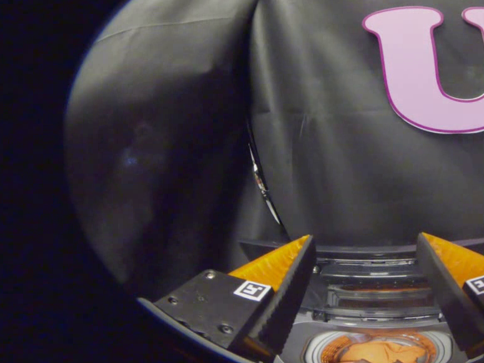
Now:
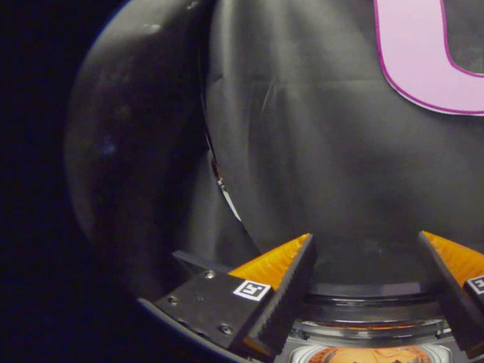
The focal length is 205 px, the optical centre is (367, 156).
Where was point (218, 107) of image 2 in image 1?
[264, 133]
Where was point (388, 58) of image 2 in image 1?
[392, 92]
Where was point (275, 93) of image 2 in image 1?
[308, 122]
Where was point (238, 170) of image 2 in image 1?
[284, 183]
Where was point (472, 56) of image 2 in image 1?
[459, 84]
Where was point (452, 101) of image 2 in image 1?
[445, 123]
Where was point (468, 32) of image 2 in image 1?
[455, 65]
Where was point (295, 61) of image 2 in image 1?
[321, 96]
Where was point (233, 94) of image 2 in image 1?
[277, 124]
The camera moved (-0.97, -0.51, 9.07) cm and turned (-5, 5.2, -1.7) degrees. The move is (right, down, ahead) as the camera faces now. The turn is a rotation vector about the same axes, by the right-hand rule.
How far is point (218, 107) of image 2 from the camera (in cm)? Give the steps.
Match in image 1: (264, 133)
Lens distortion: too large to triangulate
Depth by eye ≈ 20.5 cm
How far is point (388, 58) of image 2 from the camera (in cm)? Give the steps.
Match in image 1: (392, 92)
Lens distortion: too large to triangulate
Depth by eye ≈ 26.1 cm
